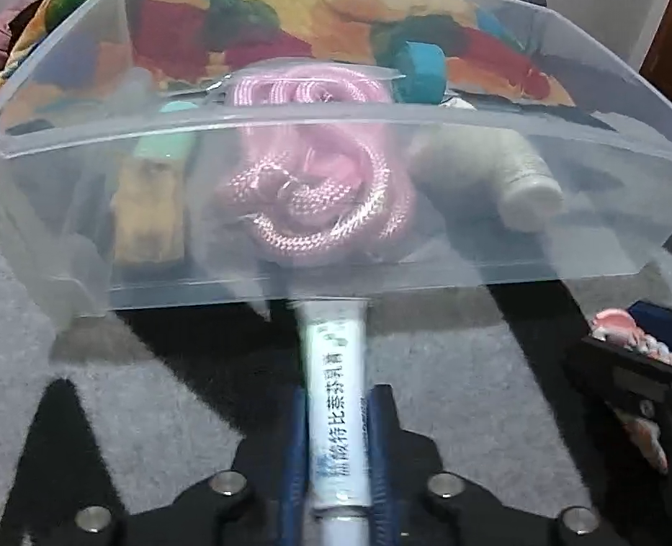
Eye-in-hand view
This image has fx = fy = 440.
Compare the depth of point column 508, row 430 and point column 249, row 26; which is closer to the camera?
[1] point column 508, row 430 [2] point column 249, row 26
[1] point column 508, row 430
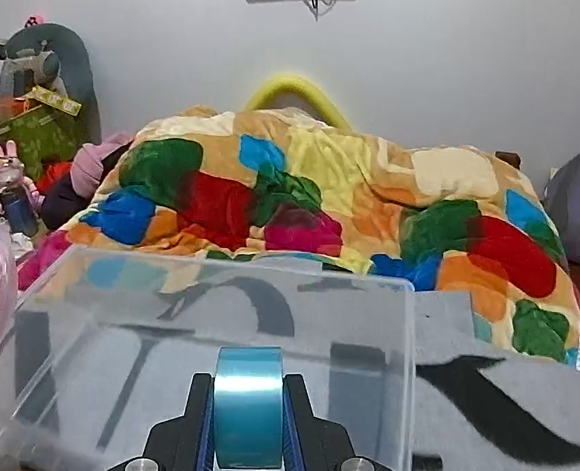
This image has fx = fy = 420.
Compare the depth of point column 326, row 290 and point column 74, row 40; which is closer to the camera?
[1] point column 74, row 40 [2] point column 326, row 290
[2] point column 326, row 290
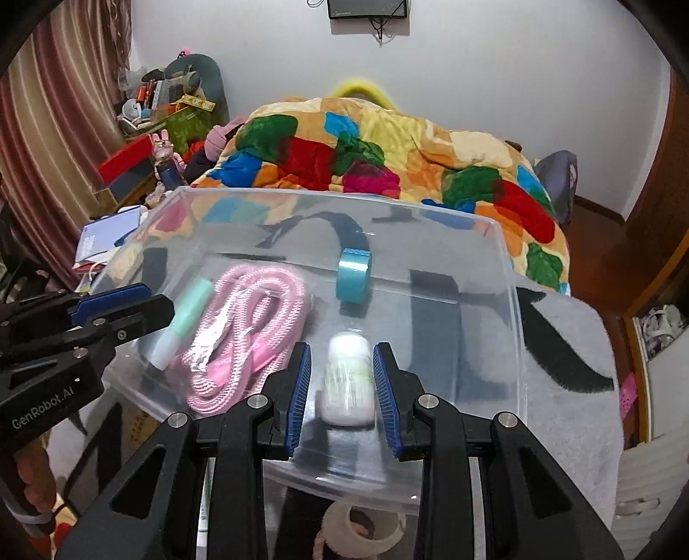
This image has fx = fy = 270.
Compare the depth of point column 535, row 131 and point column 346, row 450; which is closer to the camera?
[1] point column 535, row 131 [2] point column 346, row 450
[2] point column 346, row 450
